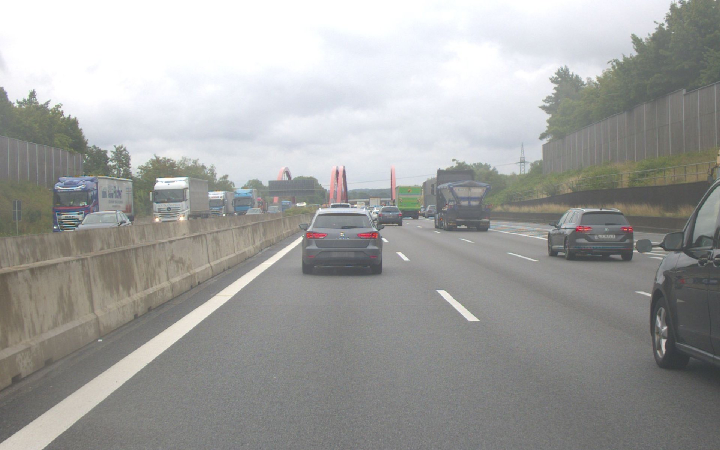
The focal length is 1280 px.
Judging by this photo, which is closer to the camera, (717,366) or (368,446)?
(368,446)

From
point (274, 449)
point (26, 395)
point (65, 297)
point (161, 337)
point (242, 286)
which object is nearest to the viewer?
point (274, 449)

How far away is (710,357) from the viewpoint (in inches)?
417

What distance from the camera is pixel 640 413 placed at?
9379 millimetres

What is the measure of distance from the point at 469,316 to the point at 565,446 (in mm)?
9205

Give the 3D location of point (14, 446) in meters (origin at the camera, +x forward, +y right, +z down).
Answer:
(8.00, -2.14, 1.39)

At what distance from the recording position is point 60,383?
1079 centimetres

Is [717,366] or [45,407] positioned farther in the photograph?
[717,366]

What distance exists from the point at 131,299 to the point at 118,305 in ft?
3.13

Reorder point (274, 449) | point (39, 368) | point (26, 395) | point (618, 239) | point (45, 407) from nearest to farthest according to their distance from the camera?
1. point (274, 449)
2. point (45, 407)
3. point (26, 395)
4. point (39, 368)
5. point (618, 239)

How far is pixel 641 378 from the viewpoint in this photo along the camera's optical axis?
1143cm

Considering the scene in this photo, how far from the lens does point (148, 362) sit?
1217 centimetres

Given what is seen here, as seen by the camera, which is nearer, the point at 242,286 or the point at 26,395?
the point at 26,395

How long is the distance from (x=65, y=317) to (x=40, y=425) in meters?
3.75

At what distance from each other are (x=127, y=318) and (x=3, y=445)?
7224 millimetres

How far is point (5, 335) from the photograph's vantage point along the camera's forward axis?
10.2m

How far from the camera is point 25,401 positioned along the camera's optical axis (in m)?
9.81

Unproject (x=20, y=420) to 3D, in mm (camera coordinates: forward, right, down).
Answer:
(8935, -2346, 1379)

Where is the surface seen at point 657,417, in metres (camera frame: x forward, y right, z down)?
(9.29, 2.17, 1.42)

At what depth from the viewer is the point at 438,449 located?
807 centimetres

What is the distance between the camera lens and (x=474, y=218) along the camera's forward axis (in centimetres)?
7349

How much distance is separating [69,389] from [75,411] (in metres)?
1.19

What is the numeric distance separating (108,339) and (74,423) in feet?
16.9
